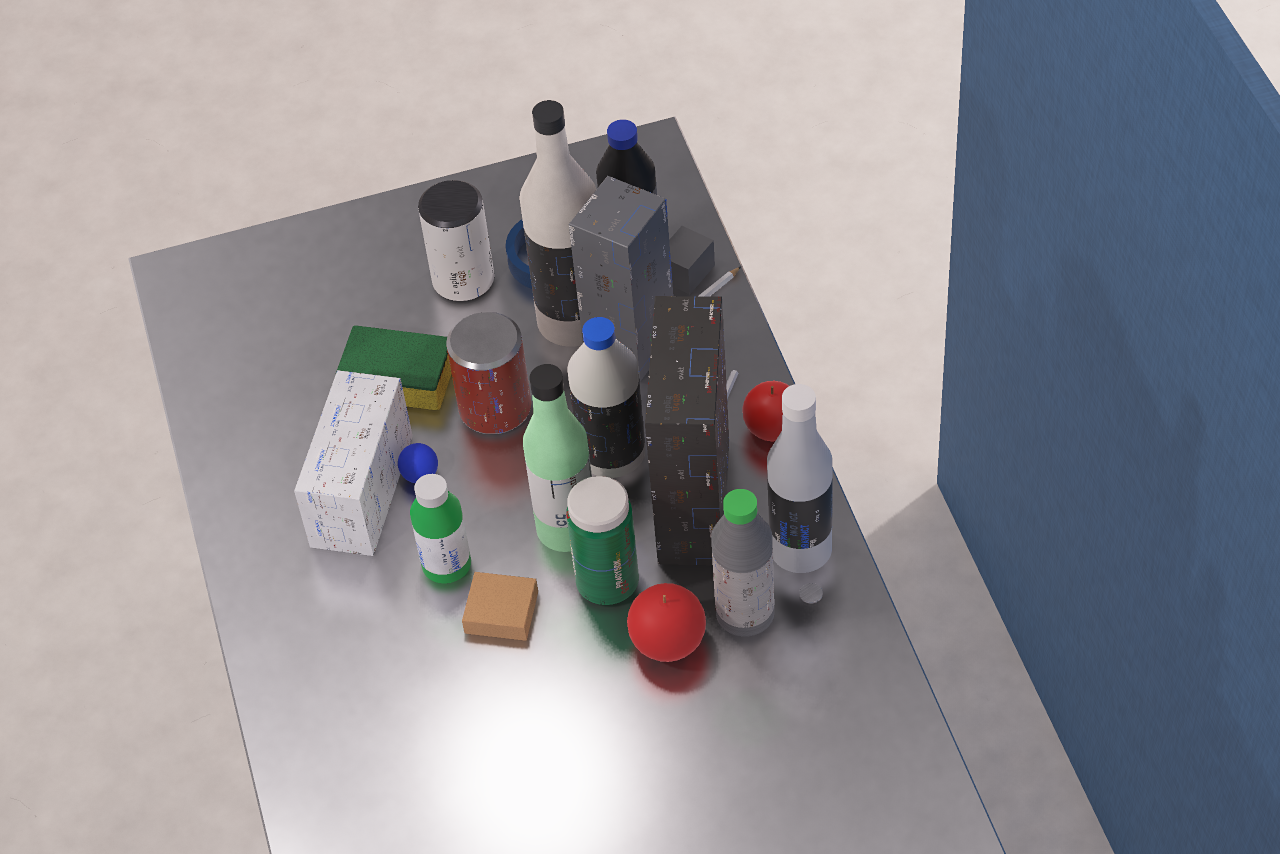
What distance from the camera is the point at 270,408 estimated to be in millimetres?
2538

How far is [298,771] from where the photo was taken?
2.272m

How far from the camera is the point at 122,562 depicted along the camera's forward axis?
348.1cm

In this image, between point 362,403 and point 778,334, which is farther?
point 778,334

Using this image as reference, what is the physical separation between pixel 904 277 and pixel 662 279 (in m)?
1.300

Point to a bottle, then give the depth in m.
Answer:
(607,400), 2.362 m

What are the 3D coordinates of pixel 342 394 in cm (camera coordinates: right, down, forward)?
(-28.9, -3.2, 242.2)

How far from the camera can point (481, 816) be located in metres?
2.232

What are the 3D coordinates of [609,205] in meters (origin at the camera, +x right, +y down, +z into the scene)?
(-0.029, -0.214, 2.405)

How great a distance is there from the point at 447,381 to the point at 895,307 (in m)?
1.290

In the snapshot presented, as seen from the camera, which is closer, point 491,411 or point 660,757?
point 660,757

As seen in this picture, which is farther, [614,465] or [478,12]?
[478,12]

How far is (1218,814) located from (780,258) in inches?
52.58

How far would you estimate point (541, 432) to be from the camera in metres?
2.281

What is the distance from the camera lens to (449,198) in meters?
2.536

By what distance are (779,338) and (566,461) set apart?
1401 millimetres

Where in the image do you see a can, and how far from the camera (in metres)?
[456, 240], 2.533 metres

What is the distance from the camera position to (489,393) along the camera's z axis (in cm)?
244.4

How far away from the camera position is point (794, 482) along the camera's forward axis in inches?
89.14
